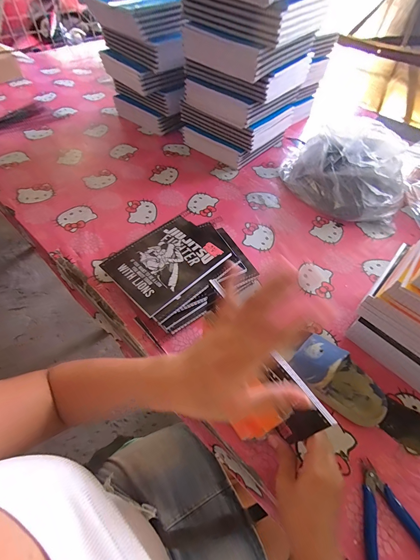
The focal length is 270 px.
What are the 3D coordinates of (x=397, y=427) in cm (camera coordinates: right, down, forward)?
(27.3, 21.6, 39.9)

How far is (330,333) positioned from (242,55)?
748 millimetres

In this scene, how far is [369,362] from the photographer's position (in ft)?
1.509

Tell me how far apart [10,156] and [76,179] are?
0.204 metres

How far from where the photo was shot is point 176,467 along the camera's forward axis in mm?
488

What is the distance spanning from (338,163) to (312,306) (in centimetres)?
34.2

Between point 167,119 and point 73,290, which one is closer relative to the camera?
point 73,290

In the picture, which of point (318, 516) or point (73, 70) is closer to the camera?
point (318, 516)

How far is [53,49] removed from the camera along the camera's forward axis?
4.362ft

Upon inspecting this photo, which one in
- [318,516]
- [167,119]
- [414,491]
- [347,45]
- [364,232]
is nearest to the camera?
[318,516]

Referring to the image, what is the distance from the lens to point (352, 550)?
315mm

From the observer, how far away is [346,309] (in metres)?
0.515

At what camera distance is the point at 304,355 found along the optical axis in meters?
0.407

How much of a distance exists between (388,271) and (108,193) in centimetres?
62.5

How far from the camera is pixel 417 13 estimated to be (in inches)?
48.86

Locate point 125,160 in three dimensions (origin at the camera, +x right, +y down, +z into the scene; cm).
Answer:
(-24.0, -33.9, 77.9)

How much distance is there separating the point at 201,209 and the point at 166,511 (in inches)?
23.19

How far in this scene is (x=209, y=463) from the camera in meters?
0.516

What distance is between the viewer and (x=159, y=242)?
53.1 cm

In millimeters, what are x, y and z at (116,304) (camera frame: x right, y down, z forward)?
(-165, 43, 486)

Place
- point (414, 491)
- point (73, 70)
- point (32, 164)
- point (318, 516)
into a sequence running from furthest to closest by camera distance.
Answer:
point (73, 70), point (32, 164), point (414, 491), point (318, 516)

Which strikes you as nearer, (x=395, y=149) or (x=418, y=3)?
(x=395, y=149)

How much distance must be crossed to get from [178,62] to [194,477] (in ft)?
3.113
